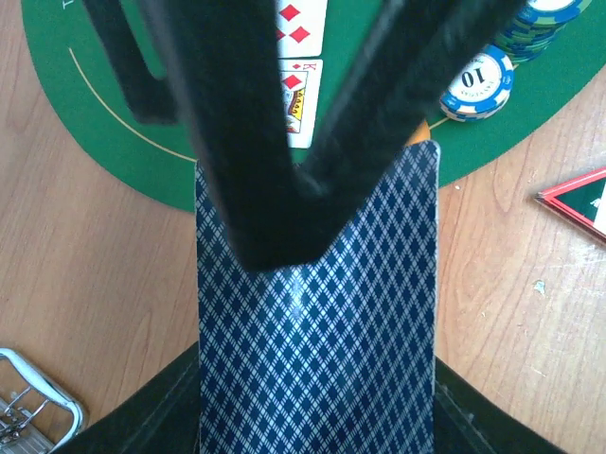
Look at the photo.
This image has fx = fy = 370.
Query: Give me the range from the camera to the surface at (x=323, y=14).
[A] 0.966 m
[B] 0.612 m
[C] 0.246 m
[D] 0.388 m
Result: [C]
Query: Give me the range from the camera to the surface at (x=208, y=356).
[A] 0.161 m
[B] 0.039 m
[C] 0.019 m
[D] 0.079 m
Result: [D]
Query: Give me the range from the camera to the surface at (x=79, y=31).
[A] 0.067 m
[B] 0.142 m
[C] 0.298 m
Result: [C]
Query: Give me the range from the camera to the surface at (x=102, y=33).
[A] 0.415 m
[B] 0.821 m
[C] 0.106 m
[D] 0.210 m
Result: [C]
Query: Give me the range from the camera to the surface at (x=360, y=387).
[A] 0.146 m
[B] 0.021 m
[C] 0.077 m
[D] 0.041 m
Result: [C]
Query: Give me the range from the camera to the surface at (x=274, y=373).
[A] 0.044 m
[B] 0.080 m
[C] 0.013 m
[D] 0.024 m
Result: [B]
